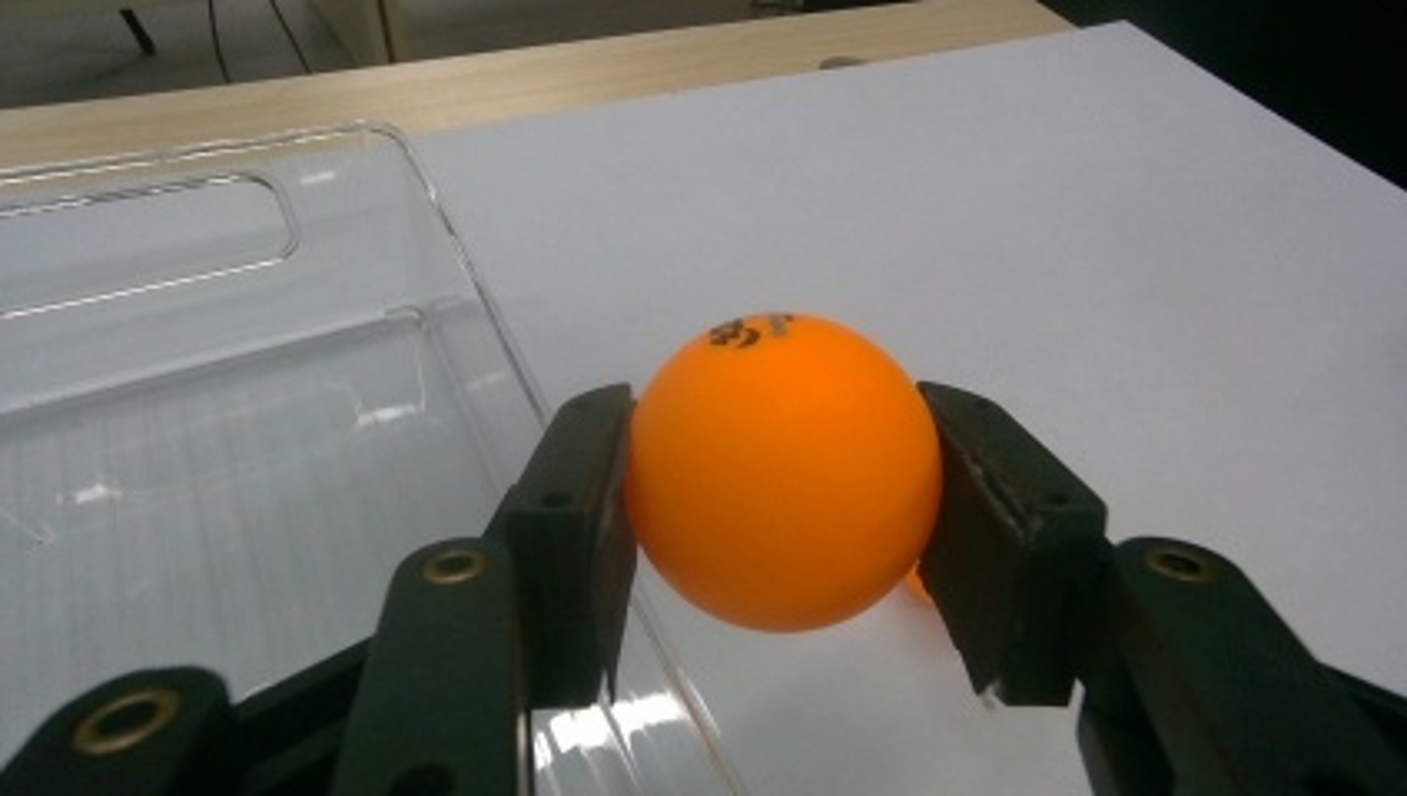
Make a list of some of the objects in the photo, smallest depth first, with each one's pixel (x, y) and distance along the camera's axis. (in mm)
- clear plastic tray: [240, 383], 239 mm
- white paper sheet: [1192, 300], 350 mm

